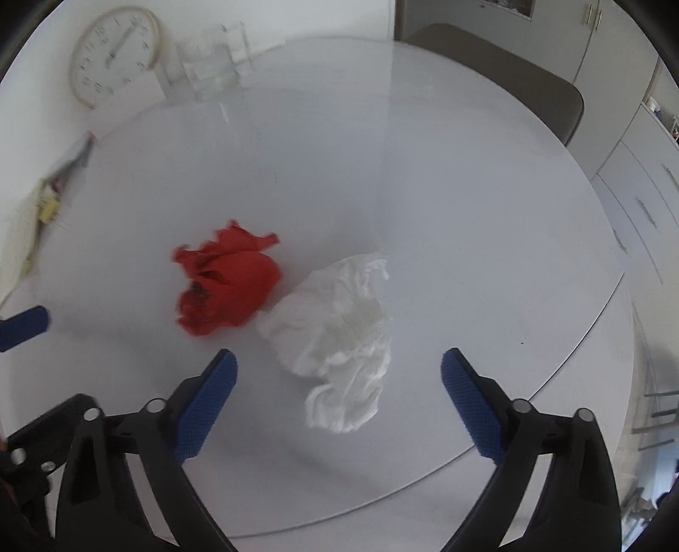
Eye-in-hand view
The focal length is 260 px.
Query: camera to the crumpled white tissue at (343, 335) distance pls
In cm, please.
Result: 13.9 centimeters.
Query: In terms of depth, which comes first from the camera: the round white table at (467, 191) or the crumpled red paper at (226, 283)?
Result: The crumpled red paper.
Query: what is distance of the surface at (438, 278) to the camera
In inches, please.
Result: 7.0 inches.
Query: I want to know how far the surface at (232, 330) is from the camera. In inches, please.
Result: 6.6 inches.
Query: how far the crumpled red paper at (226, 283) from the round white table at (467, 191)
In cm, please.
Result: 21.6 centimeters.
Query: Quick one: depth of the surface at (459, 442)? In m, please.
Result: 0.132 meters.
